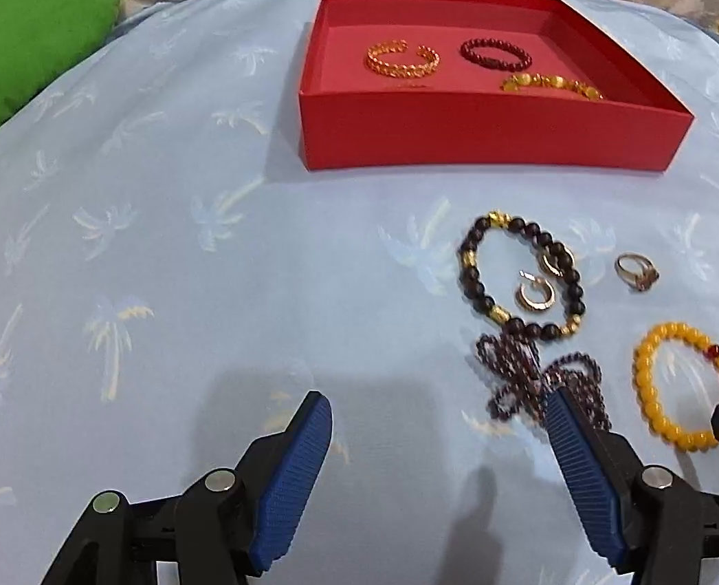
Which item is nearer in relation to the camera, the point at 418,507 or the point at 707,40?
the point at 418,507

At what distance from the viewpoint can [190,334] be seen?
174mm

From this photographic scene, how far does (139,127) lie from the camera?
0.859 ft

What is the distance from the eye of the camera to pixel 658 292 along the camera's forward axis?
17.4 cm

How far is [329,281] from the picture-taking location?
0.187m

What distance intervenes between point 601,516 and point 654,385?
113mm

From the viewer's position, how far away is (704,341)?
0.498 feet

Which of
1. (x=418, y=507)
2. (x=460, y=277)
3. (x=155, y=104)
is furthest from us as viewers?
(x=155, y=104)

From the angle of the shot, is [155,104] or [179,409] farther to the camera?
[155,104]

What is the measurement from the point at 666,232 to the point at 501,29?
289 mm

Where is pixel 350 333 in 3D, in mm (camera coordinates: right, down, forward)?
(-4, 17, 172)

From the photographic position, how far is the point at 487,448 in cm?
14.3

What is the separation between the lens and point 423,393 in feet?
0.514

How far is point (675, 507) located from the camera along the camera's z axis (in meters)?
0.055

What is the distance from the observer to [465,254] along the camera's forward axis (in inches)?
7.40

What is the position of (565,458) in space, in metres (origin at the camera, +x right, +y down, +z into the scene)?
(0.051, 0.044, 0.094)

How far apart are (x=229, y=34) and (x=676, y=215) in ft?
1.338

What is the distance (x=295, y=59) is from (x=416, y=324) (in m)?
0.257

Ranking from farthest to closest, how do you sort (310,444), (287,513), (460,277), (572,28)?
(572,28) > (460,277) > (310,444) > (287,513)

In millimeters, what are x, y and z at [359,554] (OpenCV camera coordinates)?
(-4, 89, 125)

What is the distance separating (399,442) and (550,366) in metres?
0.069

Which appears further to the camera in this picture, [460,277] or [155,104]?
[155,104]

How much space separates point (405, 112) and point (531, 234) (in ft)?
0.284
